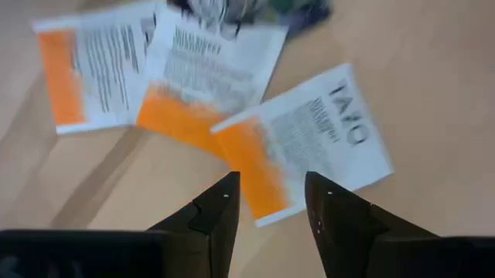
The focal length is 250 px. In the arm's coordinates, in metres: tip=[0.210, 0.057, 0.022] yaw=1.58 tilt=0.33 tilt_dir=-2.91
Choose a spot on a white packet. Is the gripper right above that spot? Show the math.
White packet: pixel (308, 131)
Where the gripper would land: (272, 174)
Error right in the image ≈ 0.019 m
Error up in the image ≈ 0.024 m
Image right, in the arm's axes = (cos(yaw), sin(yaw)) = (cos(1.58), sin(1.58)) = (-0.009, 1.000)
Image up, in the arm's axes = (-sin(yaw), cos(yaw)) = (-1.000, -0.009)
Move = error right · image right + error up · image up = 0.019 · (-0.009, 1.000) + 0.024 · (-1.000, -0.009) = (-0.024, 0.019) m
New position = tip + move = (0.210, 0.057) + (-0.024, 0.019) = (0.186, 0.076) m
Distance to move = √((-0.024)² + 0.019²) = 0.031 m
Lined up (within 0.02 m)? 0.031 ≥ 0.02, so no
